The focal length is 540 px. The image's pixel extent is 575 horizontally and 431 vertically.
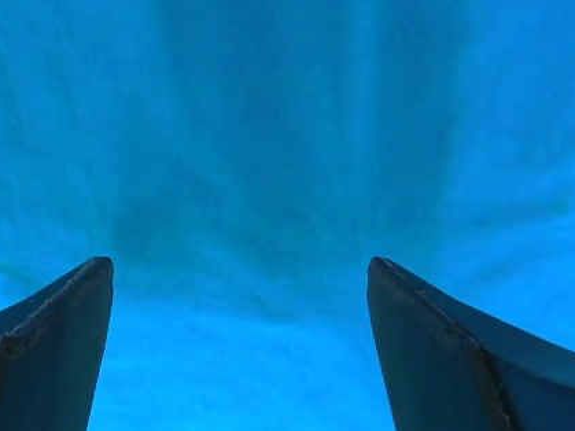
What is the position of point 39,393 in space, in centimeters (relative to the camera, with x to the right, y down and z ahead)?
(-4.5, 3.3, 9.5)

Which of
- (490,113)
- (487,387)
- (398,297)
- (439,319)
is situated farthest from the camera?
(490,113)

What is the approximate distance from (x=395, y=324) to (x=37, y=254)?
102mm

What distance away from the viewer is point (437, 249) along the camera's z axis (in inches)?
6.44

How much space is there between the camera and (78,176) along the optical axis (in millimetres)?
143

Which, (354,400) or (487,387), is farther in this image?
(354,400)

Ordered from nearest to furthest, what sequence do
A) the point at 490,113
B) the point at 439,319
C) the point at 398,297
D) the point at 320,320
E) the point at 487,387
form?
the point at 487,387 → the point at 439,319 → the point at 398,297 → the point at 490,113 → the point at 320,320

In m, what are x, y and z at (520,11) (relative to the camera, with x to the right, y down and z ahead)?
(0.058, -0.050, 0.136)

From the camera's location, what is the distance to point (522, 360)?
0.269 ft

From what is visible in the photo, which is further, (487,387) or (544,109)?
(544,109)

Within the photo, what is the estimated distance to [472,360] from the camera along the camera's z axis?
0.09 metres

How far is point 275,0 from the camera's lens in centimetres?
12.9

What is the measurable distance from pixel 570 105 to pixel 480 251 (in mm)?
47

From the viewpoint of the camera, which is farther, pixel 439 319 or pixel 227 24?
pixel 227 24

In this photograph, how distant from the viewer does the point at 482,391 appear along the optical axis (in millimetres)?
83

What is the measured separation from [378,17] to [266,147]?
0.141 ft

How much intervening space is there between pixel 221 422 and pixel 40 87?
0.12 m

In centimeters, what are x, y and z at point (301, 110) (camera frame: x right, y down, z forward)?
(0.3, -2.8, 14.1)

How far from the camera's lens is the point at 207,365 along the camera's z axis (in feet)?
0.57

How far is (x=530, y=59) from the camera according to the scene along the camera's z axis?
14.1 centimetres

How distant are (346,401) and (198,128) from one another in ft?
0.35

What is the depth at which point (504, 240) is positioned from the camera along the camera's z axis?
164mm

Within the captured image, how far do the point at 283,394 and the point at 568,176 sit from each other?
0.11 m
